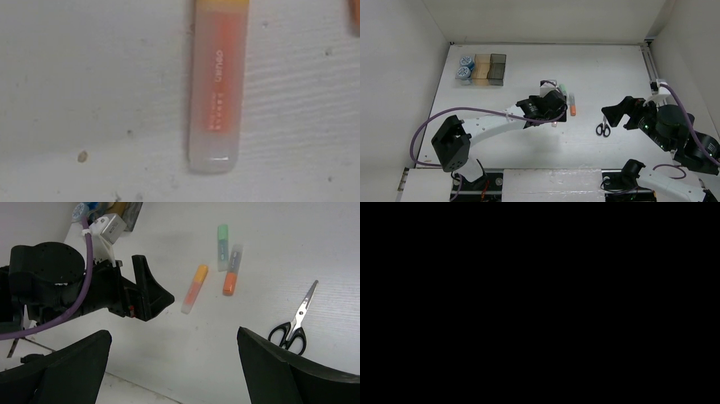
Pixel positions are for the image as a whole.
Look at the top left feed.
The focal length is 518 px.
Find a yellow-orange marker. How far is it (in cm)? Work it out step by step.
Pixel: (218, 39)
Edges: (193, 36), (246, 39)
Span in the image = sqrt((246 - 193)^2 + (39 - 36)^2) = 53 px
Real span ≈ 2.4 cm
Depth = focal length * real span / span in the image = 518 * 2.4 / 53 = 23.5 cm
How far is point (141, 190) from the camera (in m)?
0.250
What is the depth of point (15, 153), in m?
0.236
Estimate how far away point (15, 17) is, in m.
0.226
